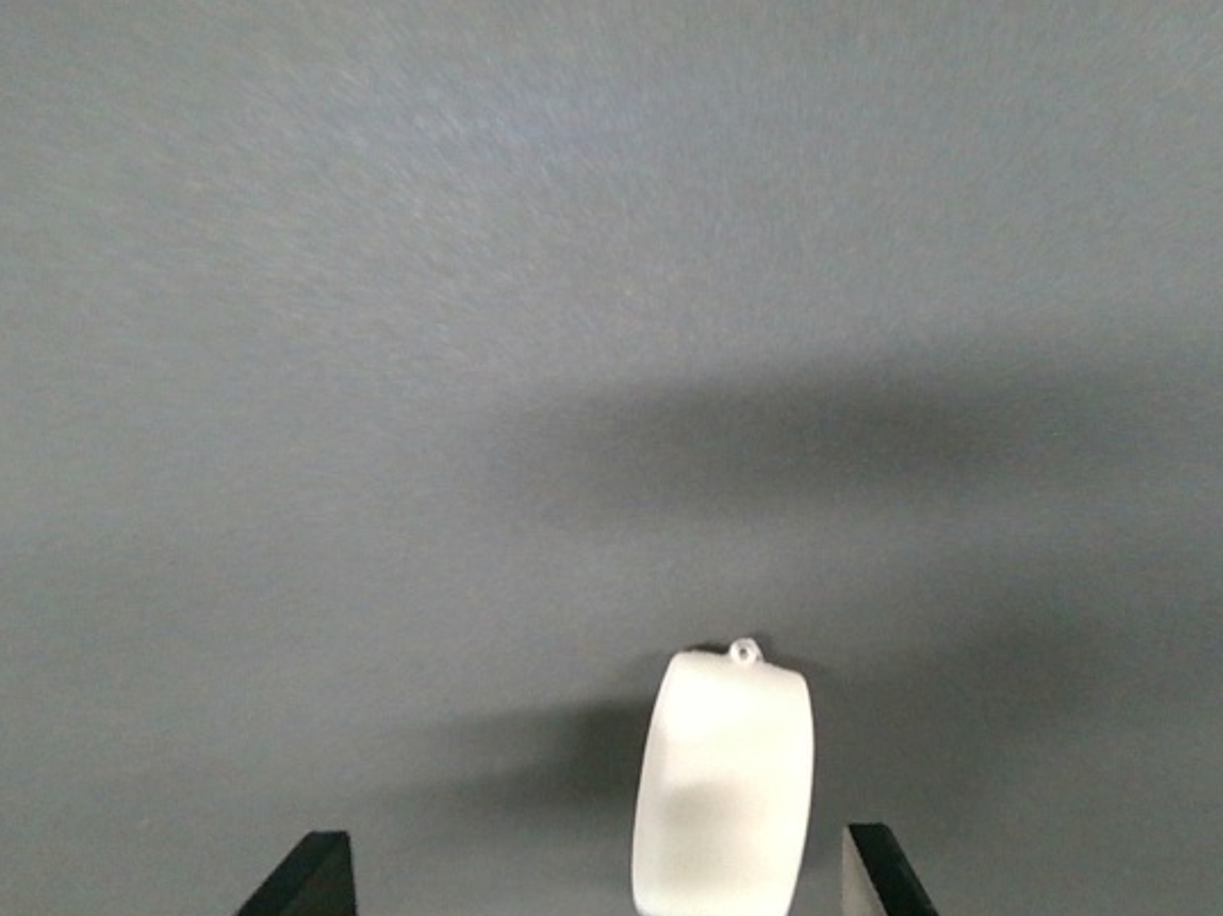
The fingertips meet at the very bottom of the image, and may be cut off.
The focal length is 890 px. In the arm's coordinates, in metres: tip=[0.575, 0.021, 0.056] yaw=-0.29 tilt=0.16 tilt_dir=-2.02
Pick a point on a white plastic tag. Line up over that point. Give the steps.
White plastic tag: pixel (718, 794)
Where the gripper would land: (623, 743)
Offset right in the picture: about 0.022 m
Offset up in the picture: about 0.002 m
Picture right, in the arm's axes = (cos(yaw), sin(yaw)) = (cos(-0.29), sin(-0.29)) = (0.958, -0.286)
Picture up, in the arm's axes = (-sin(yaw), cos(yaw)) = (0.286, 0.958)
Move = offset right * picture right + offset up * picture up = 0.022 * (0.958, -0.286) + 0.002 * (0.286, 0.958) = (0.022, -0.004) m
Goal = tip + move = (0.575, 0.021) + (0.022, -0.004) = (0.597, 0.017) m
Distance to move = sqrt(0.022^2 + (-0.004)^2) = 0.022 m
Lined up to begin with (within 0.02 m)? 0.022 >= 0.02, so no
